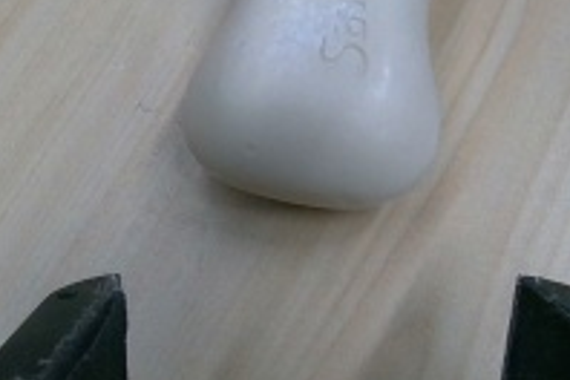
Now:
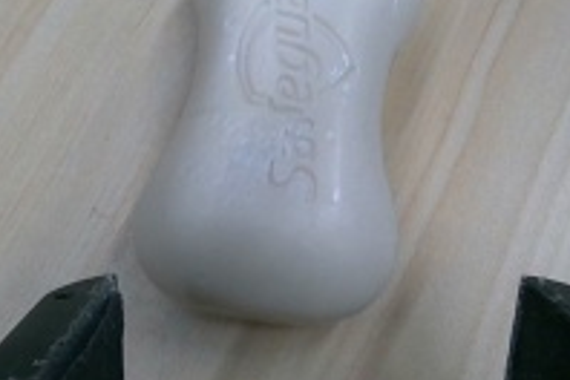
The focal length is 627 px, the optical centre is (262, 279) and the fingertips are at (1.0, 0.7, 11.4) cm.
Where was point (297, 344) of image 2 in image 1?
[336, 234]
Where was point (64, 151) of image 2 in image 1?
[113, 48]
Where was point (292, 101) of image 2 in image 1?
out of view
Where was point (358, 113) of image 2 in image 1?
out of view
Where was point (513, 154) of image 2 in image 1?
[553, 68]
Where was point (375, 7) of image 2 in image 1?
out of view
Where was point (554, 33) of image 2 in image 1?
out of view
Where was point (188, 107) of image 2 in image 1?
out of view
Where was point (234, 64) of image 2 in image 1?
out of view
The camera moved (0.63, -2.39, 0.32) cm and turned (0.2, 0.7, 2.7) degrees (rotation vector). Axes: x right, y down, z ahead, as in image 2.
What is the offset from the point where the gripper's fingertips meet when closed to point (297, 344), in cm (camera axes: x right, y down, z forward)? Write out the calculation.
Same point in image 1: (336, 234)
Lens distortion: small
With the camera's turn undone = (336, 234) rotated by (-0.2, -0.7, -2.7) degrees = (326, 233)
Shift in y = 233 - 344 = -111 px
Pixels from centre = 233 - 279 = -46 px
Depth = (focal length * move down - pixels from centre * move ahead) / shift = (627 * (-2.39) - (-46) * 0.32) / (-111) = (-1498.53 - (-14.72)) / (-111) = -1483.81 / (-111) = 13.4 cm
Right of the camera = (x - centre x) * depth / focal length = (297 - 262) * 13.4 / 627 = 0.7 cm
Down from the camera = (y - centre y) * depth / focal length = (344 - 279) * 13.4 / 627 = 1.4 cm
From the fingertips = (right, down, depth) - fingertips = (0.7, 1.4, 13.4) - (1.0, 0.7, 11.4) = (-0.3, 0.7, 2.0) cm
Would the fingertips close on that exact spot? no
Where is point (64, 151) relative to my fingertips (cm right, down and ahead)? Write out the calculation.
Same point in image 1: (113, 48)
Lens distortion: small
With the camera's turn undone = (113, 48) rotated by (-0.2, -0.7, -2.7) degrees = (94, 57)
Shift in y = 57 - 151 = -94 px
Pixels from centre = 57 - 279 = -222 px
Depth = (focal length * move down - pixels from centre * move ahead) / shift = (627 * (-2.39) - (-222) * 0.32) / (-94) = (-1498.53 - (-71.04)) / (-94) = -1427.49 / (-94) = 15.2 cm
Right of the camera = (x - centre x) * depth / focal length = (64 - 262) * 15.2 / 627 = -4.8 cm
Down from the camera = (y - centre y) * depth / focal length = (151 - 279) * 15.2 / 627 = -3.1 cm
From the fingertips = (right, down, depth) - fingertips = (-4.8, -3.1, 15.2) - (1.0, 0.7, 11.4) = (-5.8, -3.8, 3.8) cm
Would the fingertips close on that exact spot? no
